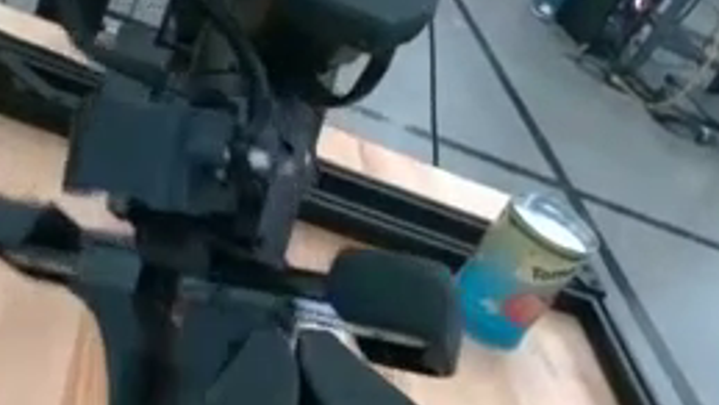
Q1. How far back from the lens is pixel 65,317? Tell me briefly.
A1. The depth is 49.0 centimeters.

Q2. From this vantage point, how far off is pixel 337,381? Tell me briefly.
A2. Around 9.0 centimeters.

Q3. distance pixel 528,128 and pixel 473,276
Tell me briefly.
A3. Around 352.1 centimeters.

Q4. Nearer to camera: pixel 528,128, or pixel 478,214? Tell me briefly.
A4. pixel 478,214

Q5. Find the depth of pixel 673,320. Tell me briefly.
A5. 328.2 centimeters.

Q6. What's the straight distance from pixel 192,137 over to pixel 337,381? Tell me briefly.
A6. It comes to 18.5 centimeters.

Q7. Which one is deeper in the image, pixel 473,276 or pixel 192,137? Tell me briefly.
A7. That's pixel 473,276.

